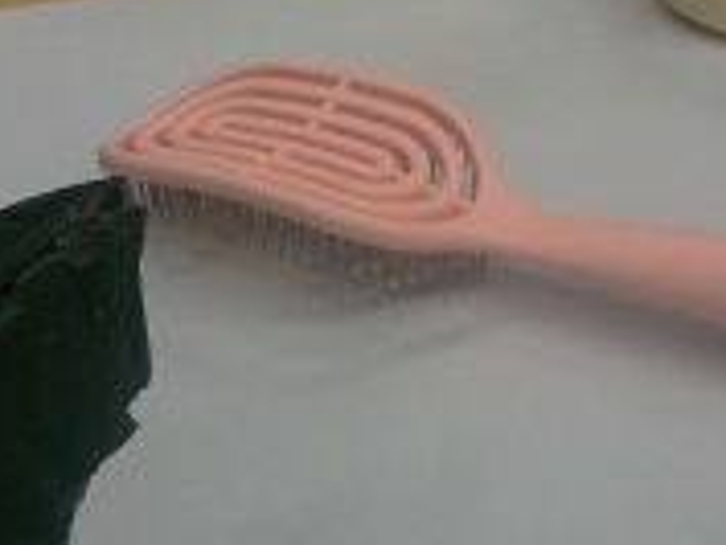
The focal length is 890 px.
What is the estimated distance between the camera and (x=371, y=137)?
0.262 m

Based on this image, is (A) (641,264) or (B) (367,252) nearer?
(A) (641,264)

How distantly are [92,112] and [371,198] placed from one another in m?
0.148

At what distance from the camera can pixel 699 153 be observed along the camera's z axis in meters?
0.300

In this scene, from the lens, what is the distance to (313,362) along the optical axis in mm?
240

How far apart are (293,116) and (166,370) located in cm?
8.3

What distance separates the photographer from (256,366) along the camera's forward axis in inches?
9.45

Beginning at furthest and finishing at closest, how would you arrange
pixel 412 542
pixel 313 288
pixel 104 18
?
1. pixel 104 18
2. pixel 313 288
3. pixel 412 542

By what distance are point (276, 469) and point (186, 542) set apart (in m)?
0.025

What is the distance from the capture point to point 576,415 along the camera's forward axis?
0.220 metres

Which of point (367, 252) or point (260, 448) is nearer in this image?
point (260, 448)

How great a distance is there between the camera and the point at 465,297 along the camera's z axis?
254 mm

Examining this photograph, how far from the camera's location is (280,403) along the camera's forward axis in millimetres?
231

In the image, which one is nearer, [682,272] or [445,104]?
[682,272]

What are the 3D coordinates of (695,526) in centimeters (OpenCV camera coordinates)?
(7.4, 5.6, 19.5)

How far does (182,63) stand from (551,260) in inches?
7.83

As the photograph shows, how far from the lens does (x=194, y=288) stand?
264 mm

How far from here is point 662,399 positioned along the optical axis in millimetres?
221

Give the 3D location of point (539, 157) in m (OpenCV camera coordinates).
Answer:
(0.061, -0.040, 0.303)

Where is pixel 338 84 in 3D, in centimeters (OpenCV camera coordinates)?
(-0.7, -6.0, 28.1)

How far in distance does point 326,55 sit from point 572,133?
112 mm

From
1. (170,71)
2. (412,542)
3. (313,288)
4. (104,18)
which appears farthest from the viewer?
(104,18)

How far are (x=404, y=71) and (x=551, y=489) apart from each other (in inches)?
7.86
